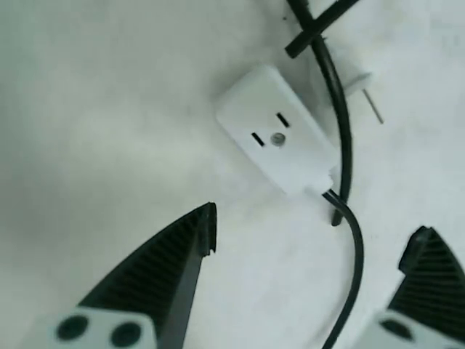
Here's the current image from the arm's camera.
Physically, the white plug at (x=260, y=112) is about 60 mm in length.
The distance between the lens and the white plug at (x=260, y=112) is 124 mm.
The span of the white plug at (x=260, y=112) from edge to edge is 29 mm.
